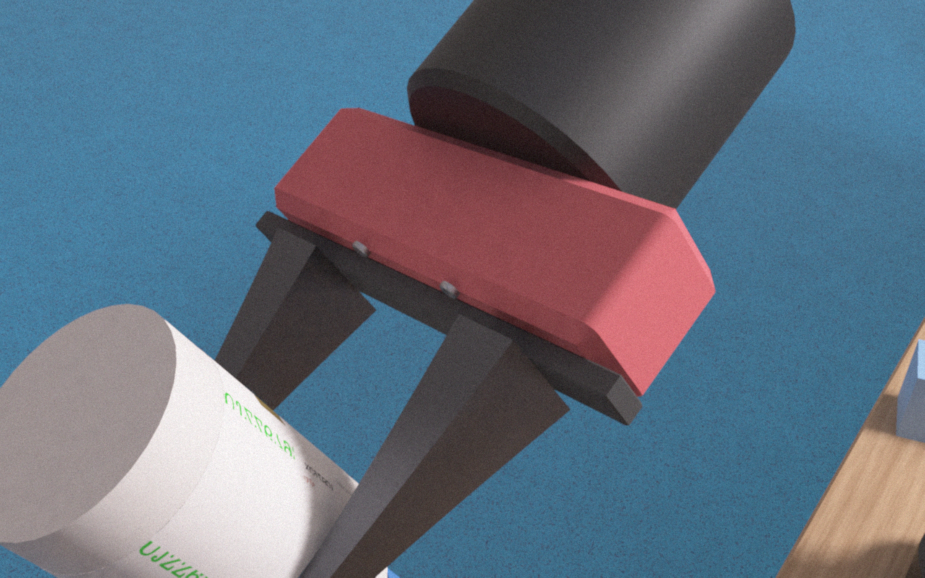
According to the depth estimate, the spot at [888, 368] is 2.23 m from the camera.
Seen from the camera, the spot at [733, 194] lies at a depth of 2.70 m.
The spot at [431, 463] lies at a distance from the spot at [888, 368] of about 2.14 m.
